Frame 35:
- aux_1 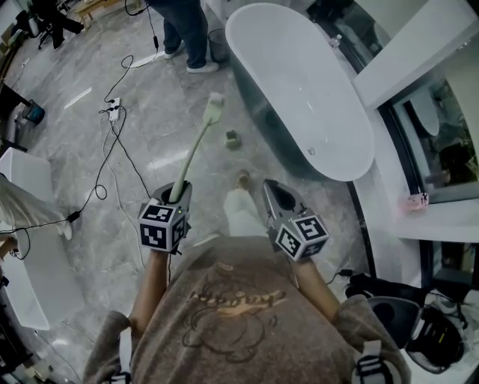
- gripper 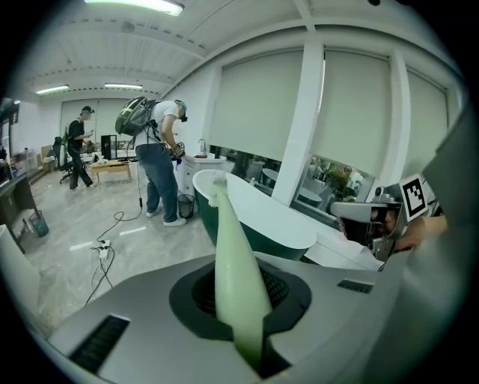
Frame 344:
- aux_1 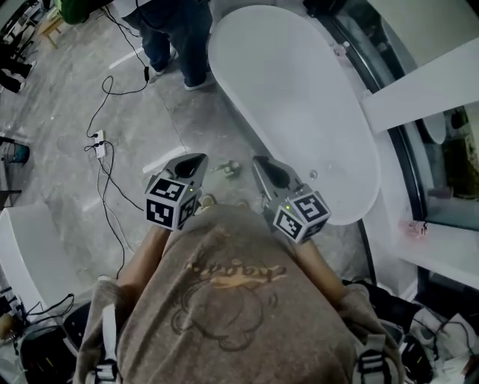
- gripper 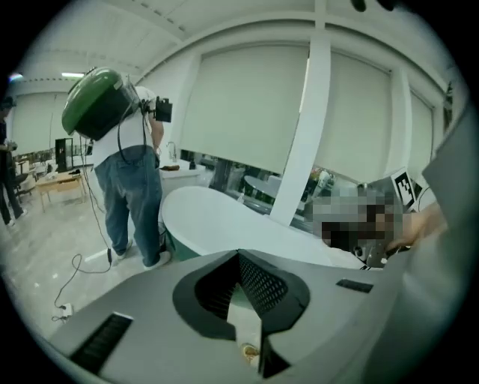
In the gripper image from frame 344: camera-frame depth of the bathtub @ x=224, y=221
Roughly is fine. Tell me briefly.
The camera depth at the bathtub @ x=224, y=221 is 1.09m.
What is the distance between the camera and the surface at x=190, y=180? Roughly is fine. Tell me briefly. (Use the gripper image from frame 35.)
The surface at x=190, y=180 sits 1.48m from the camera.
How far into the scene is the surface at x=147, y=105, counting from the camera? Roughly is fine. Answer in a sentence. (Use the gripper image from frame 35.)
From the look of it, the surface at x=147, y=105 is 0.72m from the camera.
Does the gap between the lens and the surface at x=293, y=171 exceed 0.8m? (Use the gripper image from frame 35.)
Yes
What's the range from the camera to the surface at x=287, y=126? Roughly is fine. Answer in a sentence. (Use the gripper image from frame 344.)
Relative to the camera, the surface at x=287, y=126 sits at a depth of 0.93m.
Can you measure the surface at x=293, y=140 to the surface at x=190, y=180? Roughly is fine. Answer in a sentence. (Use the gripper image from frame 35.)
The real-world distance between the surface at x=293, y=140 and the surface at x=190, y=180 is approximately 1.34m.
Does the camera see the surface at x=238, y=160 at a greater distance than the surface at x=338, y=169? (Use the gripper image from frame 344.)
Yes
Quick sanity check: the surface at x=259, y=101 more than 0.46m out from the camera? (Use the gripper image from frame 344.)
Yes
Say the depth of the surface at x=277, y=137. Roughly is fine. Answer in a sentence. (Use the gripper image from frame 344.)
Looking through the camera, the surface at x=277, y=137 is about 0.99m away.
